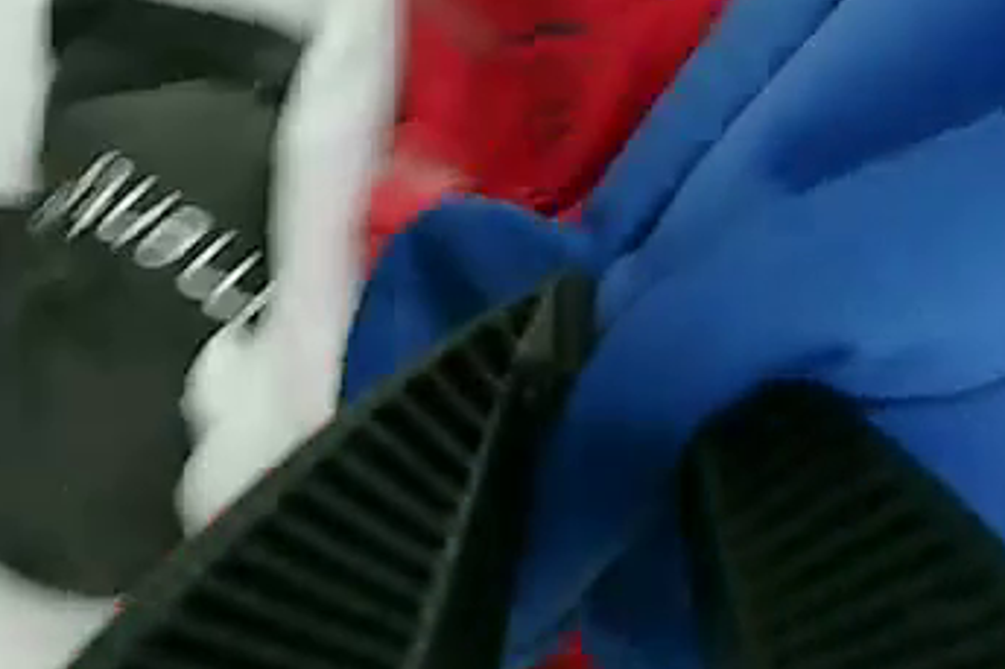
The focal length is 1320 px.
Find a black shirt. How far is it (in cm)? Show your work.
Location: (109, 284)
Opposite edges: (32, 584), (198, 8)
Size in the image = √((198 − 32)² + (584 − 8)²) = 599 px
True size ≈ 15.2 cm
Distance = focal length × true size / size in the image = 1320 × 15.2 / 599 = 33.5 cm
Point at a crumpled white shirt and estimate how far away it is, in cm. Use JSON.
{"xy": [311, 229], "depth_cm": 29.9}
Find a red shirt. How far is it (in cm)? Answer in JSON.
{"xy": [544, 27], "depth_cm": 28.5}
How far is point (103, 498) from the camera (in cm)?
30.4
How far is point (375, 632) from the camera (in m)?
0.09
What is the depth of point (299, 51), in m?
0.34
